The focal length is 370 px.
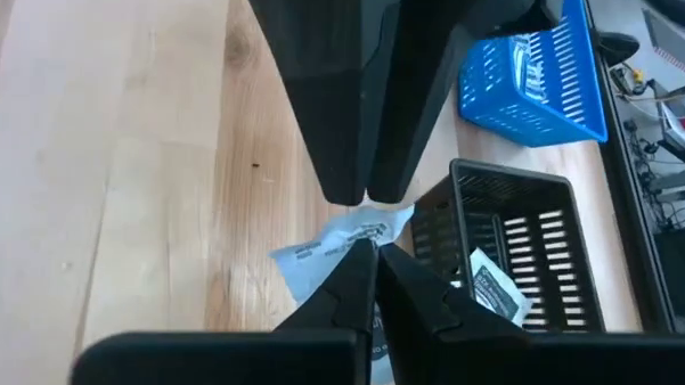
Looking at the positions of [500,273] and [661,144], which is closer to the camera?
[500,273]

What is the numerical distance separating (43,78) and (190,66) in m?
0.06

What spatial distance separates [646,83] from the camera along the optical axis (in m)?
2.94

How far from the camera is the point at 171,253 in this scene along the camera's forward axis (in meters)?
0.16

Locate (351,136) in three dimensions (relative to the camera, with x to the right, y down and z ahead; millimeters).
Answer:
(2, -15, 96)

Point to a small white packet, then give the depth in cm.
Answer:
[342,238], 10.8 cm

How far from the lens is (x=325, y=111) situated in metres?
0.10

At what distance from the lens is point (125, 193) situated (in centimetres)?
15.9

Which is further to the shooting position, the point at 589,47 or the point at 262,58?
the point at 589,47

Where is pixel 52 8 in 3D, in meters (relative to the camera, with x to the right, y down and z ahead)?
(-0.129, -0.082, 0.162)

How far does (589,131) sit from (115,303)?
1.026ft

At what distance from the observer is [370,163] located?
103mm

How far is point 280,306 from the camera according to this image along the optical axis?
18.2 cm

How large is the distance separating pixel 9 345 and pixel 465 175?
0.21 metres

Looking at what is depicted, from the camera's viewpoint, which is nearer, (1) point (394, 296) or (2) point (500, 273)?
(1) point (394, 296)

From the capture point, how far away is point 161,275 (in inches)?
6.22

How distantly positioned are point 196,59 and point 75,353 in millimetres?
142

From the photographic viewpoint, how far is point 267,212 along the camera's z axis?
0.19 meters
